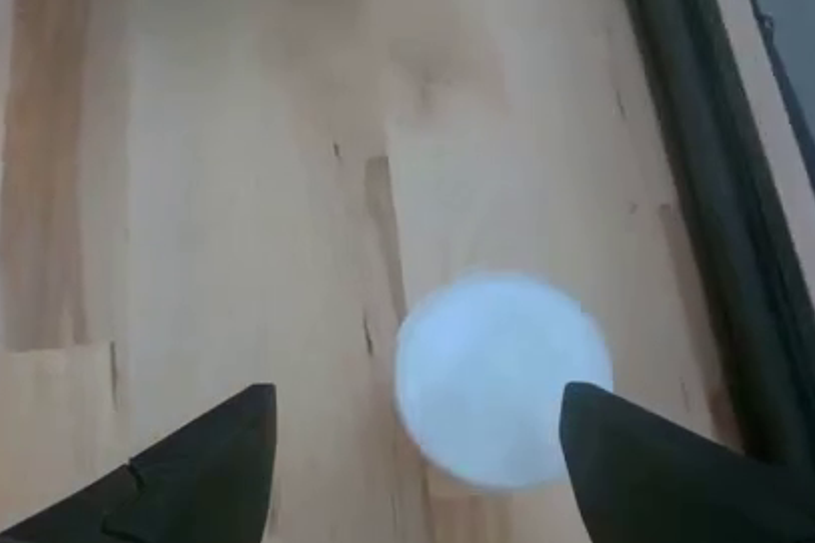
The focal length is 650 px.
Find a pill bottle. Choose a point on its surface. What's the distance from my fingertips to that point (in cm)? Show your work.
Where the fingertips would meet: at (423, 407), depth ≈ 10.9 cm
Pill bottle: at (501, 377), depth ≈ 13.3 cm
Ahead = object depth - fingertip depth = 13.3 - 10.9 = 2.4 cm
Right of the fingertips ≈ 1.8 cm
Down from the fingertips ≈ -0.2 cm
Straight-line distance = √(ahead² + right² + down²) = √(2.4² + 1.8² + (-0.2)²) = 3.0 cm
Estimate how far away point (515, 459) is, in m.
0.129
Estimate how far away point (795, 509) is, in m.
0.063
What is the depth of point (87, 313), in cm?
20.6
